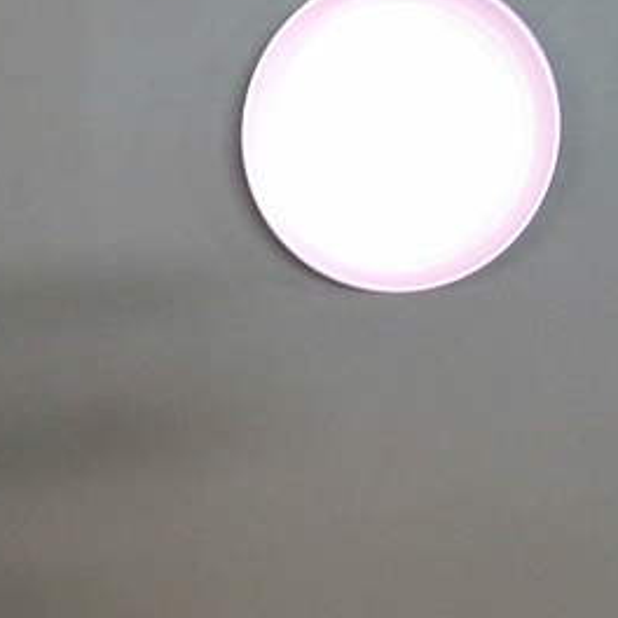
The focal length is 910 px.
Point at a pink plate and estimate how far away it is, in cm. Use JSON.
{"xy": [403, 118], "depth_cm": 57.3}
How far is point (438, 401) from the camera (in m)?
0.61
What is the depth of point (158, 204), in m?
0.59
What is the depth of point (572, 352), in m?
0.60
